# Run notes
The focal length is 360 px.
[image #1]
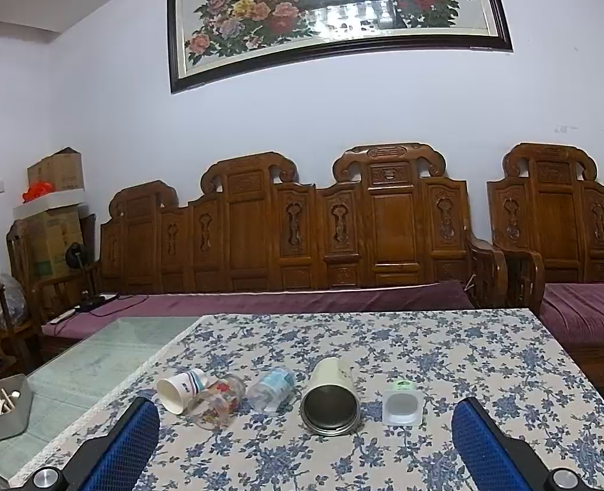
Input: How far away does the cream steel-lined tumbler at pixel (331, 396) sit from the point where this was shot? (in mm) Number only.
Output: 503
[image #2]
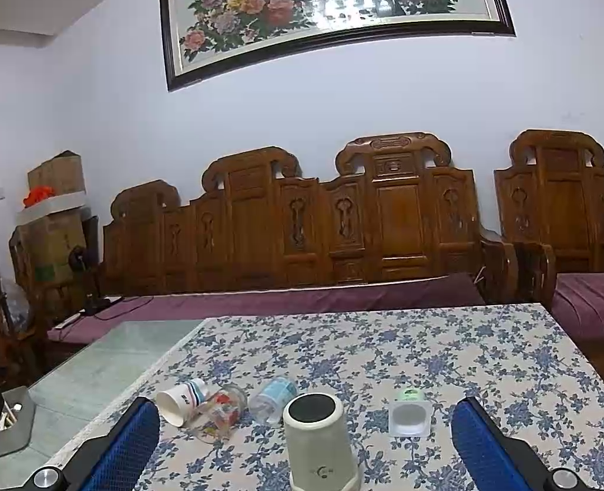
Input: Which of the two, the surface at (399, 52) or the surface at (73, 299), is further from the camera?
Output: surface at (73, 299)
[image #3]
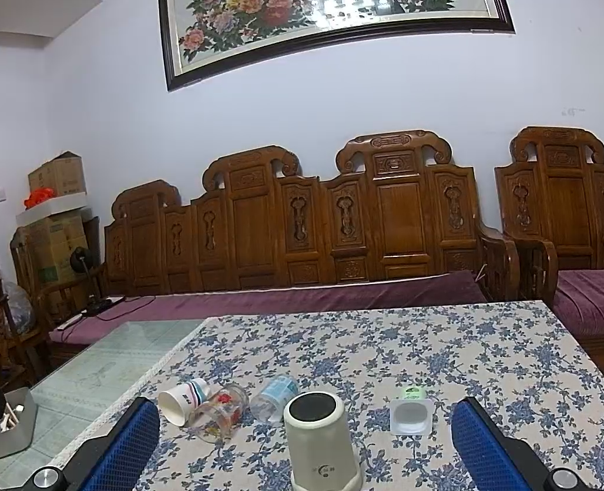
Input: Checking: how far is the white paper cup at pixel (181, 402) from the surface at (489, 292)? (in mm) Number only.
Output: 1086
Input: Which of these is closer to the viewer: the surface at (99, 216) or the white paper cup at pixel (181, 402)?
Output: white paper cup at pixel (181, 402)
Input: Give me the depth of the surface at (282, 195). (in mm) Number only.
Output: 1754
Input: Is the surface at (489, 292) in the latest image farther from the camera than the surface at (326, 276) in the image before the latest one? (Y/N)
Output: N
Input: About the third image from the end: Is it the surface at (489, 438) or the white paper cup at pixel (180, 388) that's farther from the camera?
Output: white paper cup at pixel (180, 388)
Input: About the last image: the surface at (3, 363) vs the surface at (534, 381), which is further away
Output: surface at (3, 363)
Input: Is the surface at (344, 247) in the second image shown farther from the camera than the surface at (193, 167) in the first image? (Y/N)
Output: N
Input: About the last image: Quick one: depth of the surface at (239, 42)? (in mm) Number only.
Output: 1697
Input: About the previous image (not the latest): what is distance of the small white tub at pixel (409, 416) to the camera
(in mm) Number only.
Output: 464
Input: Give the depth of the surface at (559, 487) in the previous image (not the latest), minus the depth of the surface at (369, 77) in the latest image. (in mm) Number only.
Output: -1526
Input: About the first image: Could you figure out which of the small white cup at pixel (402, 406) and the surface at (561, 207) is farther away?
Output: surface at (561, 207)
